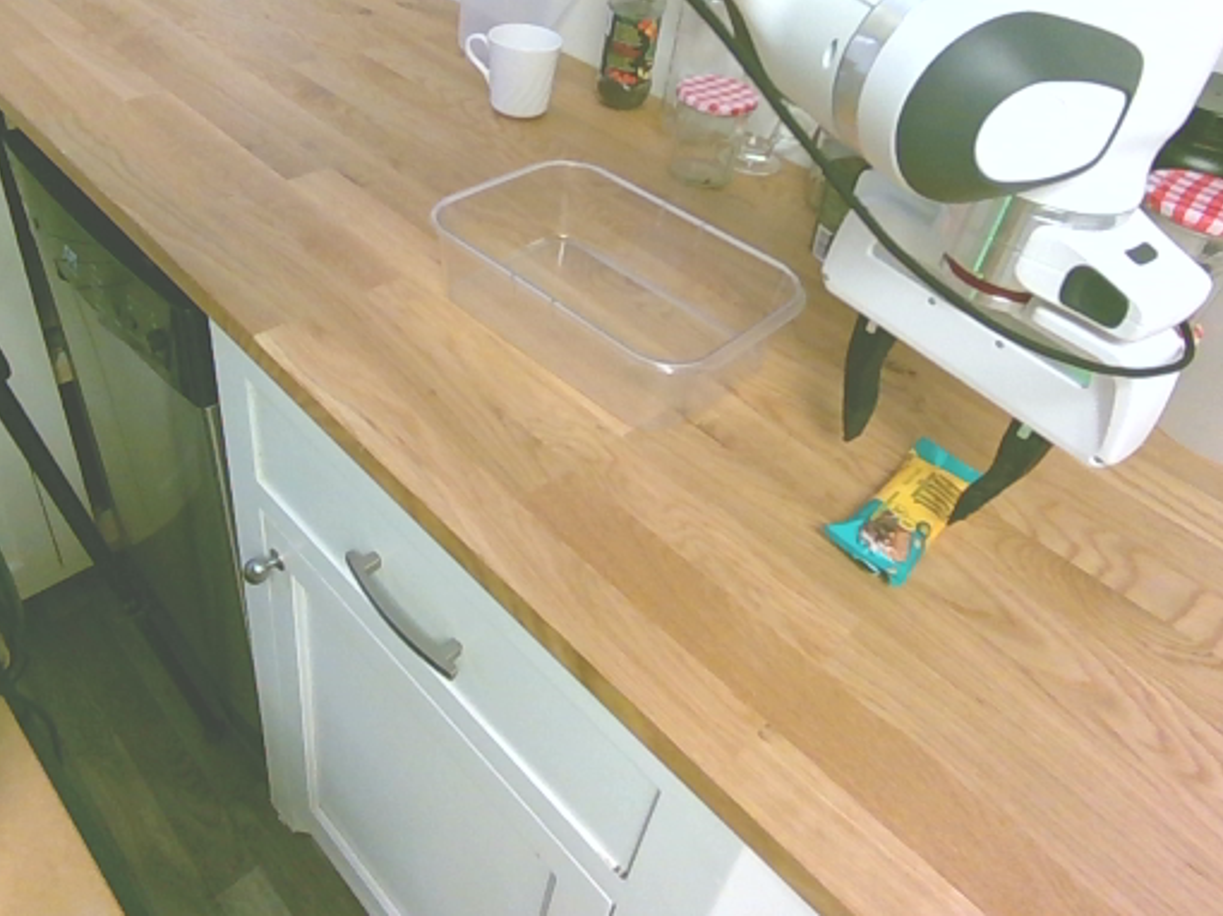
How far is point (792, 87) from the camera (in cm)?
45.2
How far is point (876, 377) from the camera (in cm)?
59.0
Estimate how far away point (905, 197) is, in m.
0.538
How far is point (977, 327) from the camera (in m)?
0.510
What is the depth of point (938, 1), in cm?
37.5
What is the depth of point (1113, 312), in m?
0.432
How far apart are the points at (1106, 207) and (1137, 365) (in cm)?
7.6
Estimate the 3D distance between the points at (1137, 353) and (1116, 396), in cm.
2.6
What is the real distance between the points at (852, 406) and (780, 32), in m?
0.270
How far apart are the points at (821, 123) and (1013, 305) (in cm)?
15.0
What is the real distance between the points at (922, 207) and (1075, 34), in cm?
17.6
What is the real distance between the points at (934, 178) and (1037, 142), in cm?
4.1
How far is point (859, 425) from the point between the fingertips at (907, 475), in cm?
4.3
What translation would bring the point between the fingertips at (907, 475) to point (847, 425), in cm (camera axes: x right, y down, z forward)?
-3.3, -3.1, 1.6
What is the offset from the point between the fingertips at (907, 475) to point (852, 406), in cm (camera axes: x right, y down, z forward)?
-3.3, -4.5, 0.8
